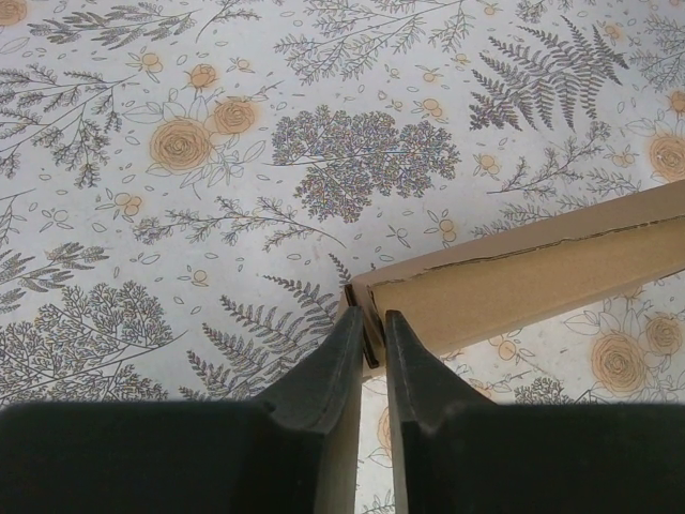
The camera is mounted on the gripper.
Question: What's the range from the camera to the surface at (x=320, y=50) (millimetres)?
Answer: 347 millimeters.

Question: Find the depth of the surface at (x=404, y=181). (Unit: millimetres)
Answer: Close to 319 millimeters.

Question: Which has the larger distance to the camera, the surface at (x=110, y=446) or the surface at (x=184, y=178)?
Answer: The surface at (x=184, y=178).

Question: What's the depth of the surface at (x=361, y=40) in this frame (millimetres)?
Answer: It's about 353 millimeters away.

Question: Is the surface at (x=237, y=254) set back farther from the camera than the surface at (x=325, y=25)? Reply YES or NO.
Answer: NO

